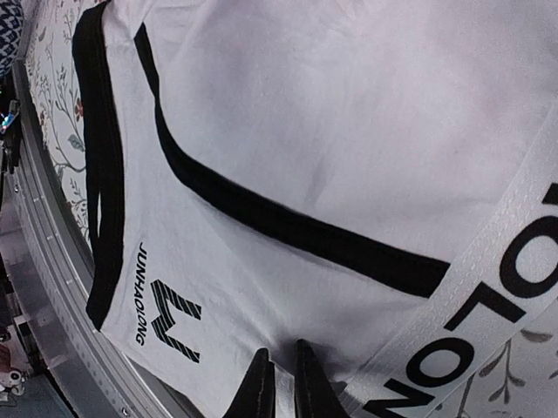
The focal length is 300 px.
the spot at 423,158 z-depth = 6.5 cm.
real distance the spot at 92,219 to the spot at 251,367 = 12.7 cm.
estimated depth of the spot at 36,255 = 25.1 cm.
